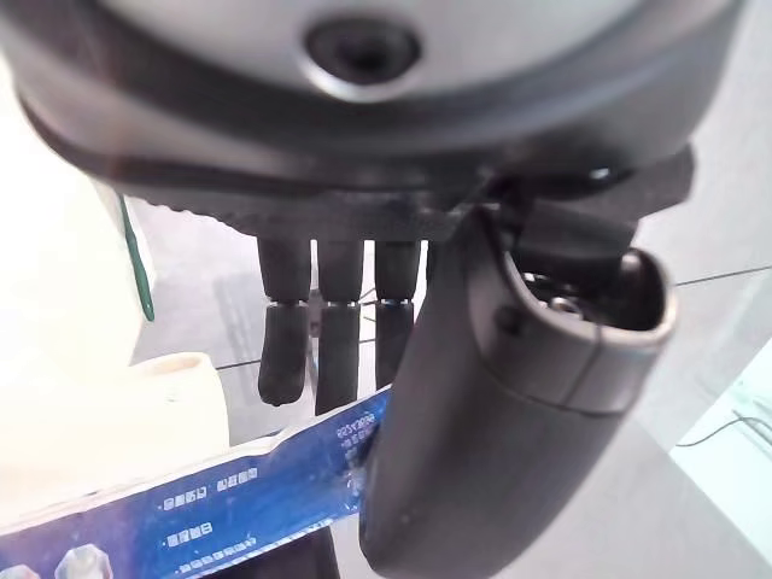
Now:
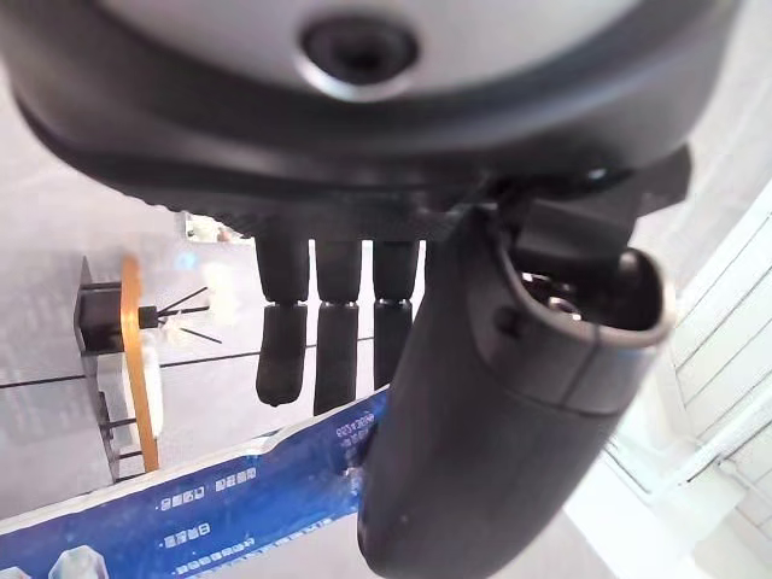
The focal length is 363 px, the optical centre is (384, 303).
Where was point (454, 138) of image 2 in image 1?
on the gripper
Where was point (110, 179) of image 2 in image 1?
on the gripper
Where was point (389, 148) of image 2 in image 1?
on the gripper
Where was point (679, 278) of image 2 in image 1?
hidden
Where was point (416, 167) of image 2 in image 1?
on the gripper
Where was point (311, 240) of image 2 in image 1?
on the gripper
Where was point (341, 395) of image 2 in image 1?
on the gripper
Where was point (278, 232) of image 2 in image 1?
on the gripper
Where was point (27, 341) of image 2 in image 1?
out of view
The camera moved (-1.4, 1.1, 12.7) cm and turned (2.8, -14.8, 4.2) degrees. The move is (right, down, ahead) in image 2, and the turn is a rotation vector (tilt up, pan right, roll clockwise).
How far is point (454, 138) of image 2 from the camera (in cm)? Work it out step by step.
In image 1: it moves with the camera, so can't triangulate
Depth ≈ 4.7 cm
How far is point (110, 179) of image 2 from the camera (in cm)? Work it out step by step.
In image 1: it moves with the camera, so can't triangulate
Depth ≈ 5.6 cm
